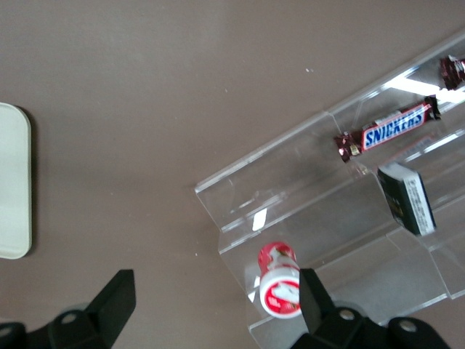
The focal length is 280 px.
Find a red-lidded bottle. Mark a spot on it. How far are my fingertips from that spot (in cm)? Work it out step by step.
Where the fingertips would meet: at (218, 271), depth: about 15.5 cm
Red-lidded bottle: at (280, 290), depth: about 30.1 cm
Ahead = object depth - fingertip depth = 30.1 - 15.5 = 14.6 cm
Right of the fingertips: about 5.7 cm
Down from the fingertips: about 7.1 cm
Total distance = sqrt(ahead^2 + right^2 + down^2) = sqrt(14.6^2 + 5.7^2 + 7.1^2) = 17.2 cm
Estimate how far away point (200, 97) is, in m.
0.422
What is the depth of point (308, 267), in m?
0.474
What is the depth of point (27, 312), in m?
0.522
